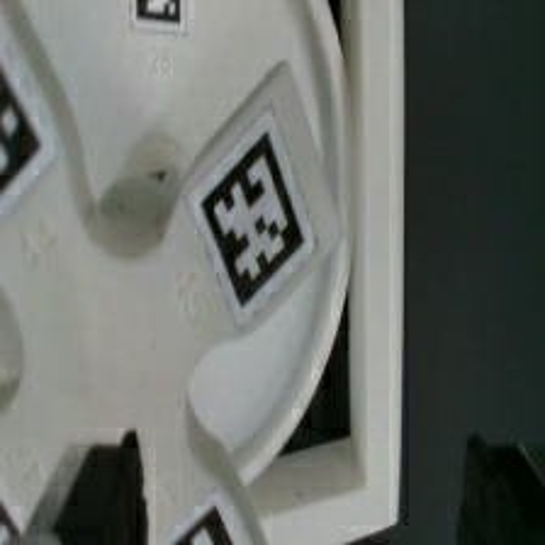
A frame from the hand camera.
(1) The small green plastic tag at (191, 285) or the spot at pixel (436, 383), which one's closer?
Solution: This image doesn't seem to have a small green plastic tag in it.
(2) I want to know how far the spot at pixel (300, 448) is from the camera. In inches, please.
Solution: 9.8in
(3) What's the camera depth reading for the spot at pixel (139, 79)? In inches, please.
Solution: 7.6in
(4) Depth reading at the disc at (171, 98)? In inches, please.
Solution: 7.8in
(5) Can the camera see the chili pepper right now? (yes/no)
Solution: No
